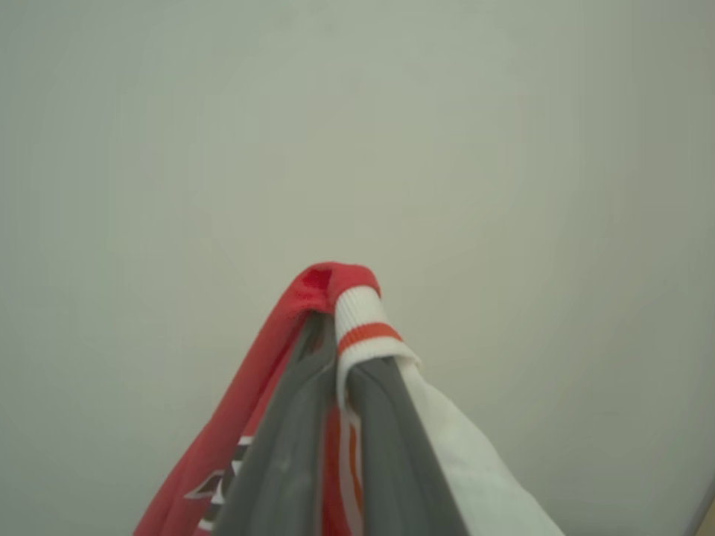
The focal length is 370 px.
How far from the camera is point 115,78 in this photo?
0.405 metres

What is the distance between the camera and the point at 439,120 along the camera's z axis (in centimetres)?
47.4

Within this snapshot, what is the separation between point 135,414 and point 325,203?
362mm

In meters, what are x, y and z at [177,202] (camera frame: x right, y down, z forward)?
(-0.208, -0.076, 0.428)

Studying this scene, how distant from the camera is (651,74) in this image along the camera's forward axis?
0.513 metres

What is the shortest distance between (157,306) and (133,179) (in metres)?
0.149

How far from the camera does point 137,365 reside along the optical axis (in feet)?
1.463

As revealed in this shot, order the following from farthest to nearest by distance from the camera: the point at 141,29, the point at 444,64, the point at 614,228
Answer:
the point at 614,228 > the point at 444,64 > the point at 141,29

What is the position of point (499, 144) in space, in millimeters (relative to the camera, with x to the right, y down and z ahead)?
(186, -162, 492)

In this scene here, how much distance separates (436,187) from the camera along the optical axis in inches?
19.10

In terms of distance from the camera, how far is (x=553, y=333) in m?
0.551

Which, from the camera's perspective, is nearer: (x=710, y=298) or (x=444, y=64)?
(x=444, y=64)

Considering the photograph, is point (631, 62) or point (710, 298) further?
point (710, 298)

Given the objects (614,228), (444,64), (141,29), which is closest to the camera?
(141,29)

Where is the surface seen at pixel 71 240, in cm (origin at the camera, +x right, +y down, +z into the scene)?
(-32.8, -3.2, 41.5)

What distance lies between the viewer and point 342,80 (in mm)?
444

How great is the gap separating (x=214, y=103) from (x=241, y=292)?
0.717 ft

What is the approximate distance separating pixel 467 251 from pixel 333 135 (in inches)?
9.13

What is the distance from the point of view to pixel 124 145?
41.3 cm

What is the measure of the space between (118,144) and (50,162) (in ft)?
0.248

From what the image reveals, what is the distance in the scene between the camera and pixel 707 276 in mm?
587

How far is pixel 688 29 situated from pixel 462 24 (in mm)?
347

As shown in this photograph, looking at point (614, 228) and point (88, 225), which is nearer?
point (88, 225)
